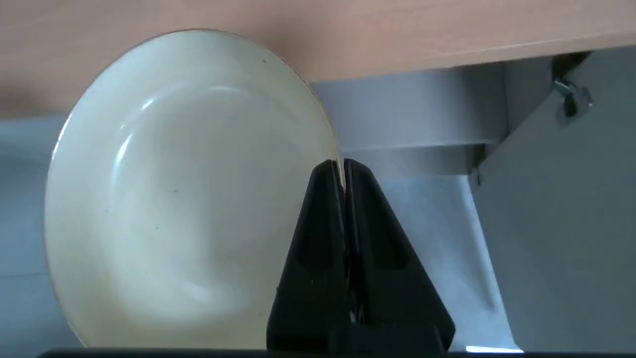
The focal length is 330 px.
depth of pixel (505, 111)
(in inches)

20.7 inches.

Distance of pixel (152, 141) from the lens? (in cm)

It's 15.9 centimetres away.

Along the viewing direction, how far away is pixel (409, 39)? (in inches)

The camera is 8.2 inches from pixel (409, 39).

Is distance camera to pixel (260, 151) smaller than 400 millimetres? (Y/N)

Y.

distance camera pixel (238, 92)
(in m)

The depth is 0.148 metres.

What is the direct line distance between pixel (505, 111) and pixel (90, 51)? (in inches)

~22.0 inches

